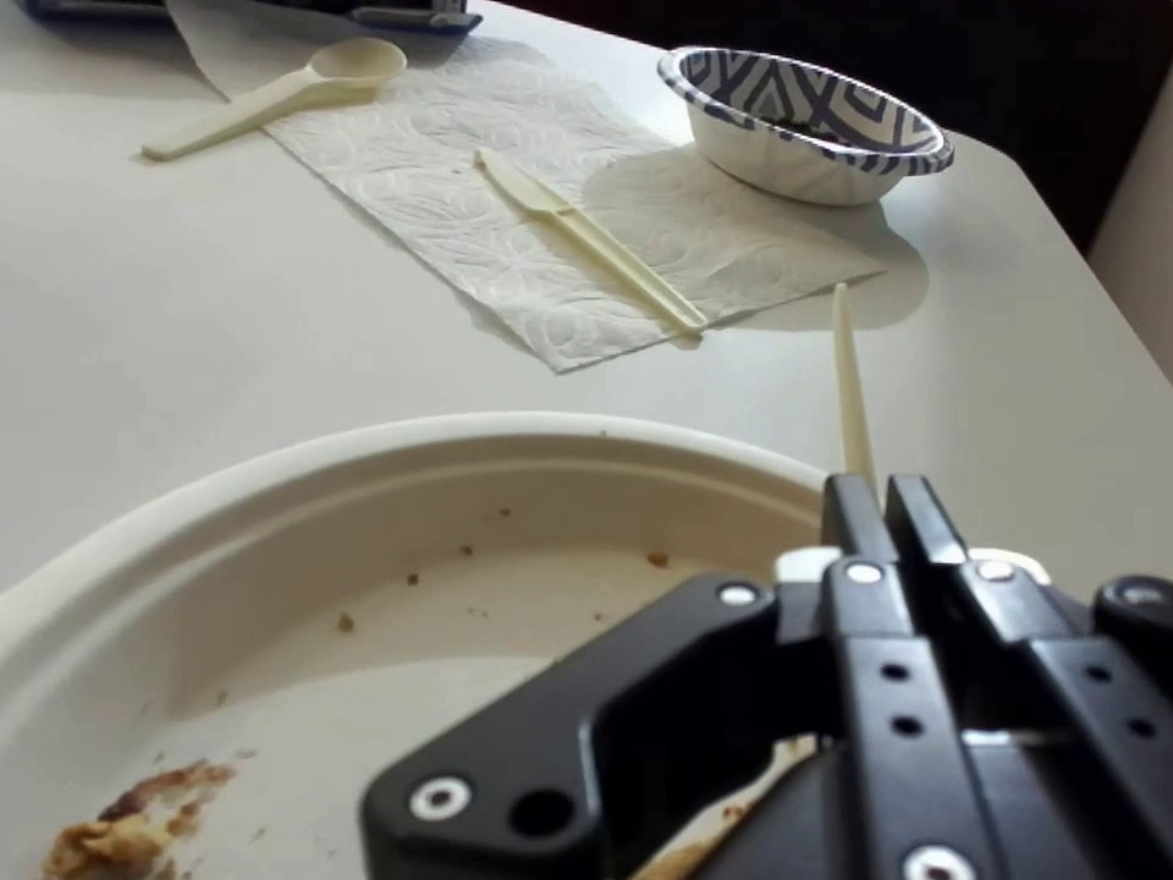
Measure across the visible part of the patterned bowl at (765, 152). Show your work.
Real size: about 12.5 cm
Edges: (678, 97), (942, 170)
Apparent size = sqrt((942 - 678)^2 + (170 - 97)^2) = 274 px
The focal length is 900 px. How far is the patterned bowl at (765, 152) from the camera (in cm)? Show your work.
Distance from the camera = focal length * real size / apparent size = 900 * 12.5 / 274 = 41.1 cm
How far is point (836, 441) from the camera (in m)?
0.270
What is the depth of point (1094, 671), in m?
0.098
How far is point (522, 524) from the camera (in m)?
0.194
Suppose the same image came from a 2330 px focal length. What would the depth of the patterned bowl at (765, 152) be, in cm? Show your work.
Distance from the camera = focal length * real size / apparent size = 2330 * 12.5 / 274 = 106.3 cm
